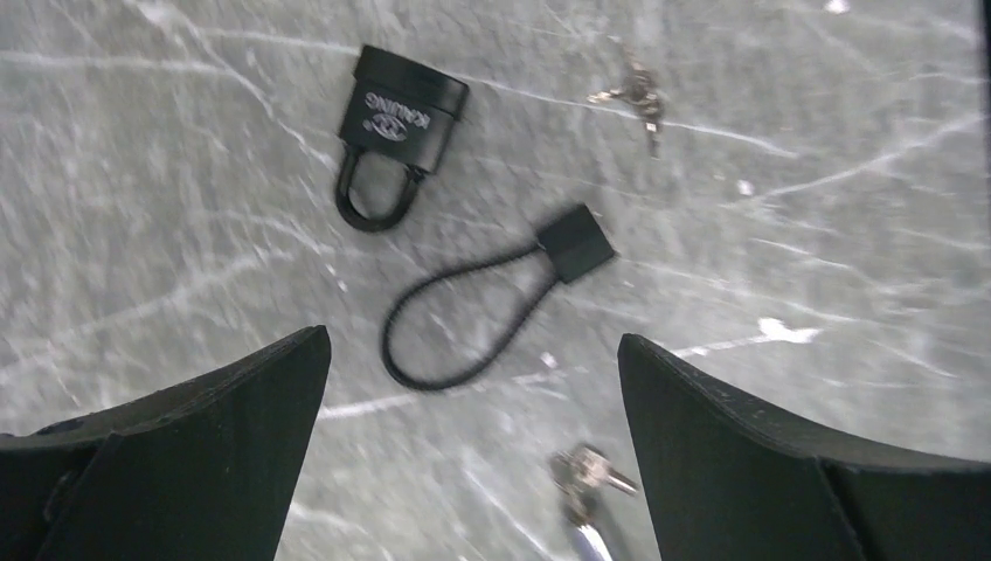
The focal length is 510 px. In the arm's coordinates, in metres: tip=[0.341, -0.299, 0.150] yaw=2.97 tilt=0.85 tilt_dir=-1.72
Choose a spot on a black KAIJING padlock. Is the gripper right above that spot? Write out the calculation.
Black KAIJING padlock: pixel (407, 98)
Where the gripper would land: (490, 306)
Offset right in the image ≈ -0.040 m
Offset up in the image ≈ 0.104 m
Image right, in the arm's axes = (cos(yaw), sin(yaw)) = (cos(2.97), sin(2.97)) = (-0.985, 0.171)
Image up, in the arm's axes = (-sin(yaw), cos(yaw)) = (-0.171, -0.985)
Move = offset right * image right + offset up * image up = -0.040 * (-0.985, 0.171) + 0.104 * (-0.171, -0.985) = (0.022, -0.109) m
Goal = tip + move = (0.341, -0.299) + (0.022, -0.109) = (0.363, -0.408) m
Distance to move = sqrt(0.022^2 + (-0.109)^2) = 0.111 m
Lined up (within 0.02 m)? 0.111 >= 0.02, so no
